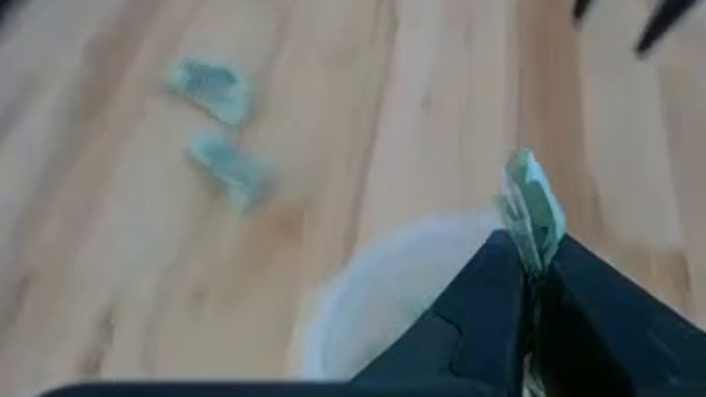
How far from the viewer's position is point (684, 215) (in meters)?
0.30

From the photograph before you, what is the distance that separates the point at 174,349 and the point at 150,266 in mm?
45

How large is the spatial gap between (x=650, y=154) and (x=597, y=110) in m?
0.04

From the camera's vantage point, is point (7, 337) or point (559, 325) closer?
point (559, 325)

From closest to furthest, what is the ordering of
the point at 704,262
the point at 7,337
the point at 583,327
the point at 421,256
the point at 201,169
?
the point at 583,327, the point at 421,256, the point at 704,262, the point at 7,337, the point at 201,169

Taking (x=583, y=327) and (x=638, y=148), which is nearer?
(x=583, y=327)

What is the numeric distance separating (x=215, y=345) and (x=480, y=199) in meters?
0.14

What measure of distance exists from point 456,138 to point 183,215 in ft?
0.46

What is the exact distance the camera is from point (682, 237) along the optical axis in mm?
292

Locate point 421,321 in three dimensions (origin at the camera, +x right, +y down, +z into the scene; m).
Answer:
(0.008, 0.014, 0.074)

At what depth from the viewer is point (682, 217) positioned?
0.30 meters

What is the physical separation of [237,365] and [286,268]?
47 millimetres

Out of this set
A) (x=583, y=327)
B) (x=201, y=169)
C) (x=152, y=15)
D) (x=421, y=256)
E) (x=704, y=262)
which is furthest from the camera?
(x=152, y=15)

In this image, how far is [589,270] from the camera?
84mm

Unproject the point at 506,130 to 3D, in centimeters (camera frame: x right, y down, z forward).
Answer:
(8.2, -3.6, 34.3)

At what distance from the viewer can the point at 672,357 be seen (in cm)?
6.0

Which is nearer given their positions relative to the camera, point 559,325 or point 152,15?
point 559,325

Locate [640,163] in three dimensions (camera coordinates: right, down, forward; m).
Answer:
(0.148, -0.017, 0.319)

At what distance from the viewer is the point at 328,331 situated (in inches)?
9.33

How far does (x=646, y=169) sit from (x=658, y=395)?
11.50 inches

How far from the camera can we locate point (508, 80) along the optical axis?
363 millimetres

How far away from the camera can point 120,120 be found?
15.00 inches

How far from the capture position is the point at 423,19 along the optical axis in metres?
0.40
